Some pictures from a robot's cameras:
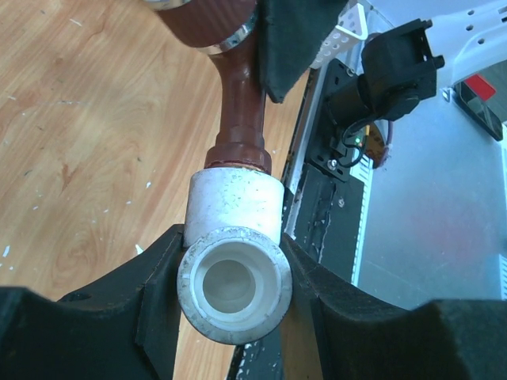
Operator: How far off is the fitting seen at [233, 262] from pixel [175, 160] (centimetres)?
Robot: 25.4 cm.
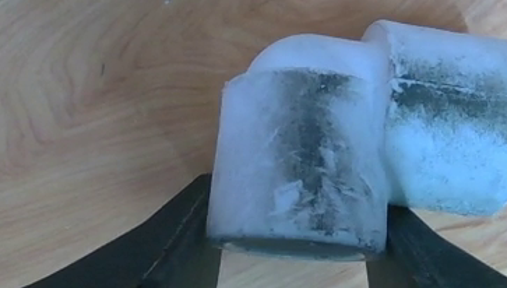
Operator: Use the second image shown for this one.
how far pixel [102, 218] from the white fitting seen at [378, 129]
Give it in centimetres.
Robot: 8.0 cm.
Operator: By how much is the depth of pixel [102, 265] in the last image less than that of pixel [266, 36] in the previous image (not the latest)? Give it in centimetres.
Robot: 3.9 cm.
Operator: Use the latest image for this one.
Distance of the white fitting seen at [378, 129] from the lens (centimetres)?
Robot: 10.8 cm.
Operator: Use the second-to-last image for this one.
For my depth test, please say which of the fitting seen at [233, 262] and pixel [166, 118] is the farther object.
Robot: Pixel [166, 118].
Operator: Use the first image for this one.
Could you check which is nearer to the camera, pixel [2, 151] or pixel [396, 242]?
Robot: Pixel [2, 151].
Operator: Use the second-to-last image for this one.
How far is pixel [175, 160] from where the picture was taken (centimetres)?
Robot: 34.1 cm.
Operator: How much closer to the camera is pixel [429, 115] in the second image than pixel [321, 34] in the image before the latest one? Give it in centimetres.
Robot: 4.9 cm.
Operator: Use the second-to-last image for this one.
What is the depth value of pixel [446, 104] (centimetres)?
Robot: 70.9 cm.
